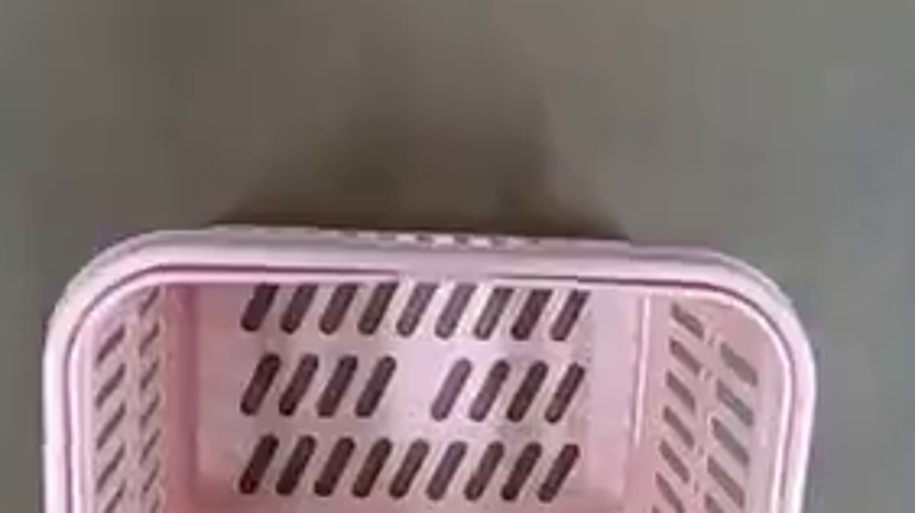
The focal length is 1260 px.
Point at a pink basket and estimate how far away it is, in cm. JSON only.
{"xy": [403, 498], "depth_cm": 61.5}
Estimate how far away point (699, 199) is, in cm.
58.9
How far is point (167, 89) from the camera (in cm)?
56.9
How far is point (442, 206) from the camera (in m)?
0.586
